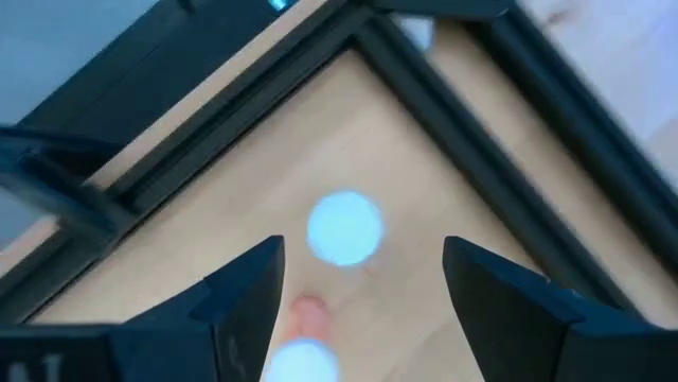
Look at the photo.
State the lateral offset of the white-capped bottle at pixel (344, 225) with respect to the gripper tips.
left 0.9 cm
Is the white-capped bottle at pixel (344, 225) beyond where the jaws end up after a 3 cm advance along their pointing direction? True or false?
false
